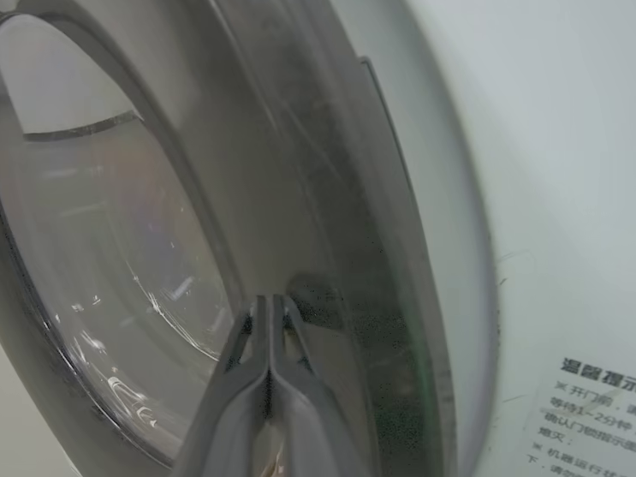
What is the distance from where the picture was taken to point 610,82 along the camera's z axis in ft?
0.453

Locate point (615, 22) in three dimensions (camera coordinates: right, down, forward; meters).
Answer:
(0.081, -0.059, 0.130)

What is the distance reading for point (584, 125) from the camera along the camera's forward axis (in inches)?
5.80

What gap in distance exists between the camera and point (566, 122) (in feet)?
0.493

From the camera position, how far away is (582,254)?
0.161 metres

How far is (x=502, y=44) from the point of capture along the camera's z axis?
6.01 inches

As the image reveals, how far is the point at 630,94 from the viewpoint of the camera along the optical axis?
0.444ft

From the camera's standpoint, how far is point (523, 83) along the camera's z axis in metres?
0.153

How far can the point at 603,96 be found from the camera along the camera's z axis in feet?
0.463

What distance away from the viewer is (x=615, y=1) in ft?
0.419
